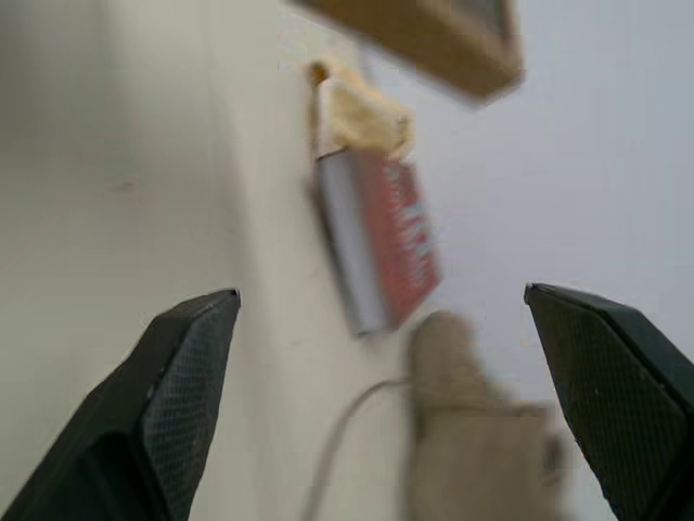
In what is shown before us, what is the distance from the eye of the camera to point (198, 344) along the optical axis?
77mm

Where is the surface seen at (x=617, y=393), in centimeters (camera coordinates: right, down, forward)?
(4.6, 2.2, 7.0)

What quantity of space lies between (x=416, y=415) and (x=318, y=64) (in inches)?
14.44

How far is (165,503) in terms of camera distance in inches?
2.49

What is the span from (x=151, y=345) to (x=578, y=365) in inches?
3.07

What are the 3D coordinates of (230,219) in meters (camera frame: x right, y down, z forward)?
(-0.072, -0.027, 0.278)

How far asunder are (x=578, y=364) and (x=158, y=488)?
7.6 cm

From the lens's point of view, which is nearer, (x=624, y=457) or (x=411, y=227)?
(x=624, y=457)

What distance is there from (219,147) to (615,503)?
27.9 cm

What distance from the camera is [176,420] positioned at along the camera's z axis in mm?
67

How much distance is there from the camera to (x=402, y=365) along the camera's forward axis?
1.489 ft

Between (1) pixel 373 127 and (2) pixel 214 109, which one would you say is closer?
(2) pixel 214 109

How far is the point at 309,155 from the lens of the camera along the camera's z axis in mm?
419

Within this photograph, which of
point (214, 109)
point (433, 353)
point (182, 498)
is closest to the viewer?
point (182, 498)

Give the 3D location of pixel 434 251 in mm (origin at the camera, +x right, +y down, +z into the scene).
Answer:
(116, -12, 530)

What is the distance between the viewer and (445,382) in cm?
39.7

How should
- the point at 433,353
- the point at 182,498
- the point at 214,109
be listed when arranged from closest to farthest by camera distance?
the point at 182,498 < the point at 214,109 < the point at 433,353

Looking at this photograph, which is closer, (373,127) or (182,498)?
(182,498)

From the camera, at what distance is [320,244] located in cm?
39.0

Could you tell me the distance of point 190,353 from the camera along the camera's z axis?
7.3cm

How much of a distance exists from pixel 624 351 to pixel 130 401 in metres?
0.077

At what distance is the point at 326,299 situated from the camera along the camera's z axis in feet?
1.218
